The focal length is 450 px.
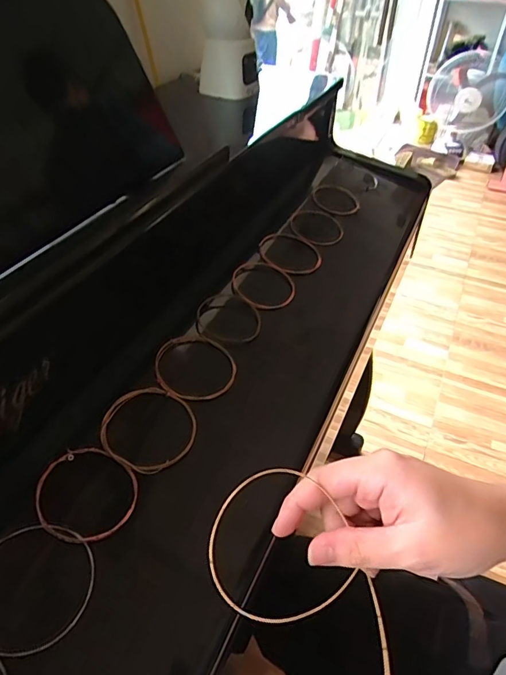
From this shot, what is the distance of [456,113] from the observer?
199.7 cm

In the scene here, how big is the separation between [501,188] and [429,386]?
119.0cm

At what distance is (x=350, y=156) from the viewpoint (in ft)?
2.374

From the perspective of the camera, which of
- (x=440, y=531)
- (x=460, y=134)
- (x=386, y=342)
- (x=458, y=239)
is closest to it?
(x=440, y=531)

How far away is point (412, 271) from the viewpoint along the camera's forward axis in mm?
1706

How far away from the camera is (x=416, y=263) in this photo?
1742mm

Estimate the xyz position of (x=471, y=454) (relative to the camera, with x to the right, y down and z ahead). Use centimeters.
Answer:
(59.0, 31.6, 122.0)

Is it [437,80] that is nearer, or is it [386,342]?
[386,342]

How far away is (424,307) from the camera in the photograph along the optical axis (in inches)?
62.93

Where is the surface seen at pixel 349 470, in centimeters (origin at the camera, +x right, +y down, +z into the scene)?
(5.5, 7.6, 25.7)

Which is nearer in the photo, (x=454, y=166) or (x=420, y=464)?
(x=420, y=464)

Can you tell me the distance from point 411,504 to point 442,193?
6.849 feet

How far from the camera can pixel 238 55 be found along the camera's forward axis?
595 mm

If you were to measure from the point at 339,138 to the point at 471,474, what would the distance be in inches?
82.08

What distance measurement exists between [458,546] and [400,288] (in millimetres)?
1497

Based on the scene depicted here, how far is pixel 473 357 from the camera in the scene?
1438 mm

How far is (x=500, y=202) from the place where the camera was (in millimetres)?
1972

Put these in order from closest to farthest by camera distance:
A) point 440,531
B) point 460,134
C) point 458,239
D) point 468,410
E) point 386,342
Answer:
point 440,531 < point 468,410 < point 386,342 < point 458,239 < point 460,134

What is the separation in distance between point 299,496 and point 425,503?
6.9 centimetres

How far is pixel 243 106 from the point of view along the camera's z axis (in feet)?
2.023

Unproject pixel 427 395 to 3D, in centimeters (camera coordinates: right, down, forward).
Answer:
(52.3, 17.4, 135.2)

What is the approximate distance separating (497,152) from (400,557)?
2.284 metres

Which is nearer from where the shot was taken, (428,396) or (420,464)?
(420,464)
